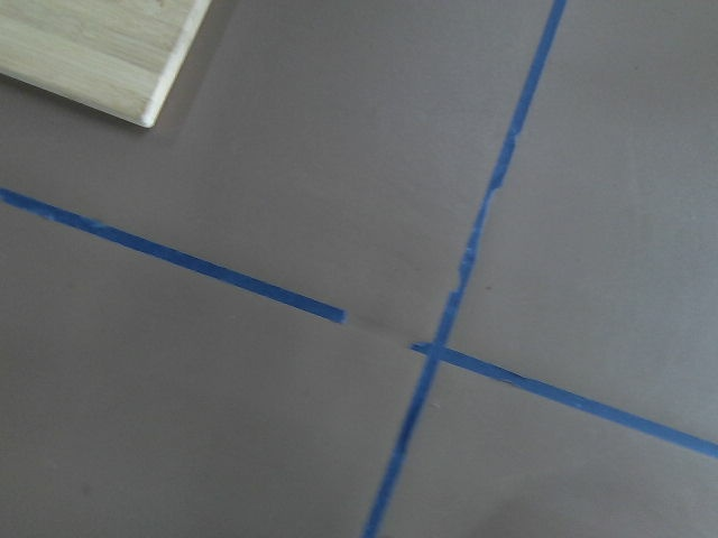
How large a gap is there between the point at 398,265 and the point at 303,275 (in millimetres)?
71

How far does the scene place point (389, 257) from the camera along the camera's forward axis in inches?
15.17

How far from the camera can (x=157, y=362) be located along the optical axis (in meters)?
0.365

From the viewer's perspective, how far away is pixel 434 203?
392mm

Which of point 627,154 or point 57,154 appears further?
point 627,154

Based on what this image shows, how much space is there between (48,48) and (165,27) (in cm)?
8.3

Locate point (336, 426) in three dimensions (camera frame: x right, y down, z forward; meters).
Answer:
(-0.017, 0.114, 0.370)

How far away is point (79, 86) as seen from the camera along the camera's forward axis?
36.4 centimetres

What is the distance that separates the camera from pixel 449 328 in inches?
15.09

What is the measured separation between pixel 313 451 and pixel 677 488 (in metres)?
0.270

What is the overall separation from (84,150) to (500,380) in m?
0.347

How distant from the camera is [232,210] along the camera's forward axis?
0.380m

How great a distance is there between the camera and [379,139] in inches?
15.51

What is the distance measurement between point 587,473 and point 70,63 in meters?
0.475

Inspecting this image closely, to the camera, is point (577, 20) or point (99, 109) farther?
point (577, 20)

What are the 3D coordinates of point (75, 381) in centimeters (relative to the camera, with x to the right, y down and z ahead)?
(-19.8, 8.0, 36.0)

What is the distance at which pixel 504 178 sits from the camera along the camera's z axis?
0.398 m

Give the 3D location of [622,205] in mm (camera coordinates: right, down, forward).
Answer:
(203, -48, 402)

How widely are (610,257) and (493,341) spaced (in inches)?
4.46

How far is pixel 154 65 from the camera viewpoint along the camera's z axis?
370 mm
